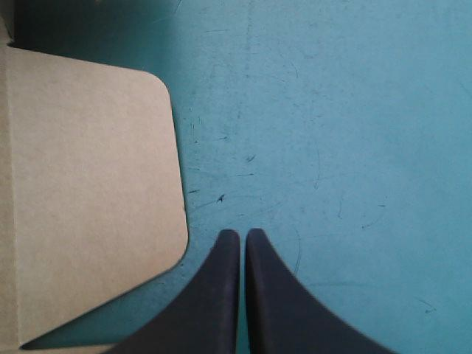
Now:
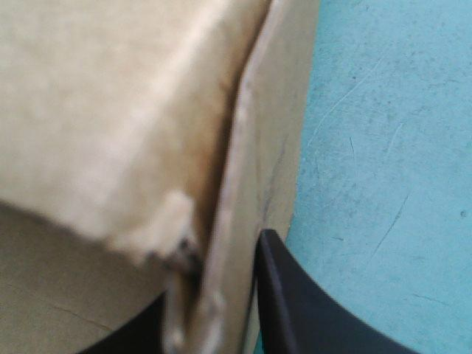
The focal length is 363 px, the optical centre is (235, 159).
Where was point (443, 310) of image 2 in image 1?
[227, 34]
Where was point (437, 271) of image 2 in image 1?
[219, 11]
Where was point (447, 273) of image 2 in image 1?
[225, 10]
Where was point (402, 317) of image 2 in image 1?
[200, 46]
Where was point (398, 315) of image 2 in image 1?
[197, 46]
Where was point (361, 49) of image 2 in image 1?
out of view
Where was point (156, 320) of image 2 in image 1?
on the gripper
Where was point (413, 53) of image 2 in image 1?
out of view
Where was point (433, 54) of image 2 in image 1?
out of view
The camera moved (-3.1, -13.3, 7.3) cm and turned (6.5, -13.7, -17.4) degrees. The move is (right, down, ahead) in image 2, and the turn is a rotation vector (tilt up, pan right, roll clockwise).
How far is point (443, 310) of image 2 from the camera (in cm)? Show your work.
In image 1: (227, 34)
Lens distortion: small
Corrected for the turn = (227, 34) rotated by (-6.5, 13.7, 17.4) degrees = (345, 91)
Parallax in y = 91 - 310 = -219 px
Pixels from centre = 91 - 159 = -68 px
Depth = (focal length * move down - pixels from centre * move ahead) / parallax = (363 * (-13.3) - (-68) * 7.3) / (-219) = (-4827.9 - (-496.4)) / (-219) = -4331.5 / (-219) = 19.8 cm
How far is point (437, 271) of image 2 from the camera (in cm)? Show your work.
In image 1: (219, 11)
Lens distortion: small
Corrected for the turn = (219, 11) rotated by (-6.5, 13.7, 17.4) degrees = (343, 68)
Parallax in y = 68 - 271 = -203 px
Pixels from centre = 68 - 159 = -91 px
Depth = (focal length * move down - pixels from centre * move ahead) / parallax = (363 * (-13.3) - (-91) * 7.3) / (-203) = (-4827.9 - (-664.3)) / (-203) = -4163.6 / (-203) = 20.5 cm
